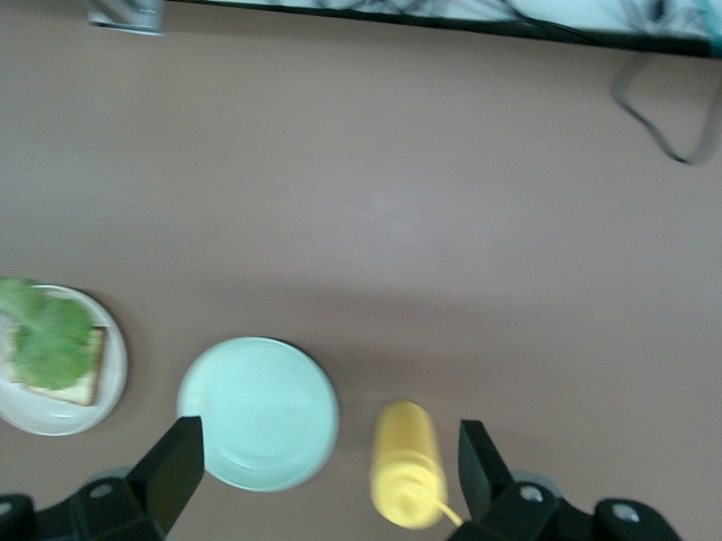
> Aligning with the yellow bottle near (x=407, y=473). Lateral correction? Vertical correction in centimetres? Roughly is fine.
5 centimeters to the right, then 15 centimeters down
